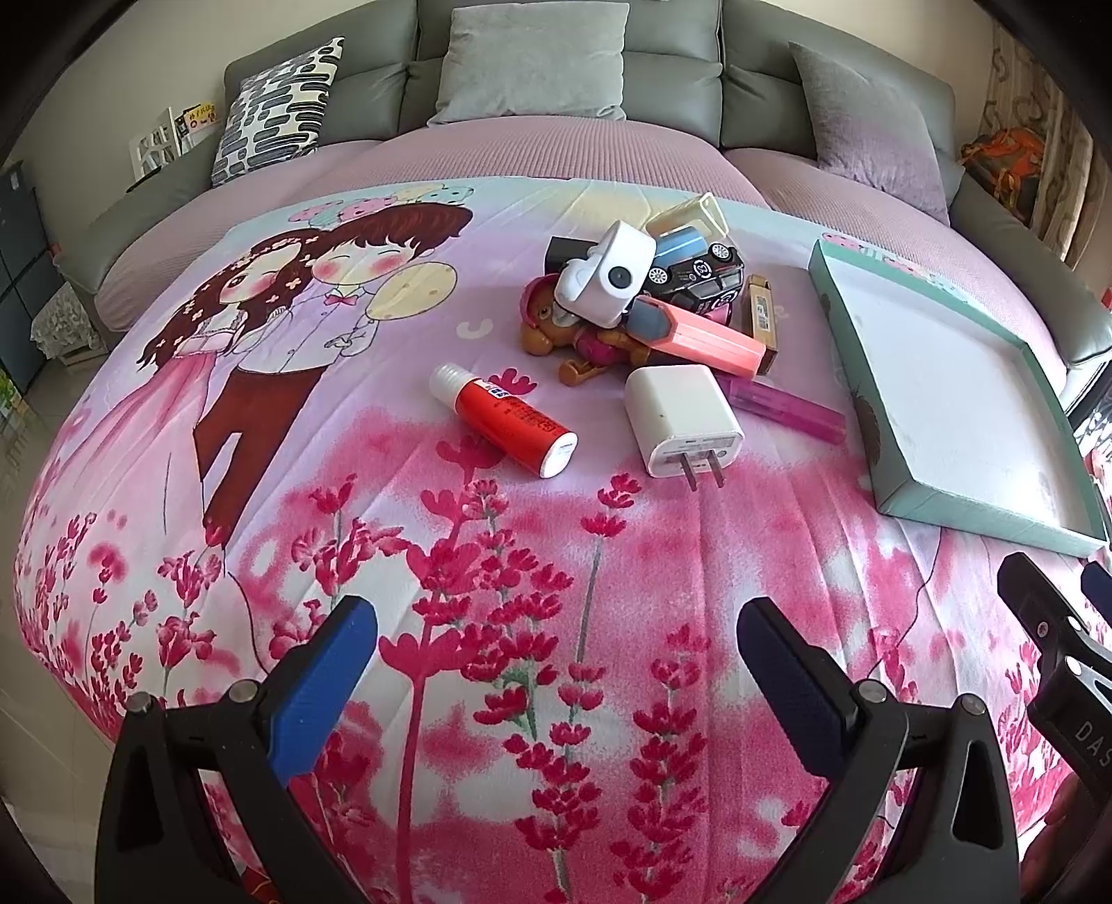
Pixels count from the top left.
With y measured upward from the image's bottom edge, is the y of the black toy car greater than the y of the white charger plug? yes
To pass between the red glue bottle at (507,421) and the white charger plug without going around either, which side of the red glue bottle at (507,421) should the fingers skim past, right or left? right
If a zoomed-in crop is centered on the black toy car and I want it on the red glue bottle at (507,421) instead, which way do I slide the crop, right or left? left
